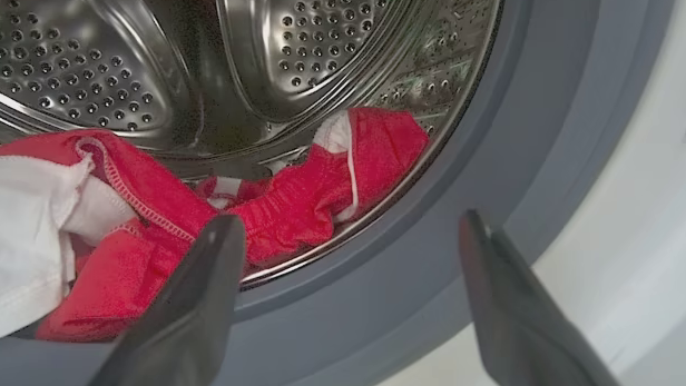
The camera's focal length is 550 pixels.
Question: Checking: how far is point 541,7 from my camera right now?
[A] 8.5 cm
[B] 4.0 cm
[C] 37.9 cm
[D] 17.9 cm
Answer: D

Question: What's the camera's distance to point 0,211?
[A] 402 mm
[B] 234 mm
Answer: B

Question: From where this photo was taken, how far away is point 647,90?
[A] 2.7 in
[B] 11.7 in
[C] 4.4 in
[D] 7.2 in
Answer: D

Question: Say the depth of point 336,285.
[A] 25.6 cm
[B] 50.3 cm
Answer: A

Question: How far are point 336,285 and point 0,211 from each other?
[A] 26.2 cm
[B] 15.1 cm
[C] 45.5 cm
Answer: B

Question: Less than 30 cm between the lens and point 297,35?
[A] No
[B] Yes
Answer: A

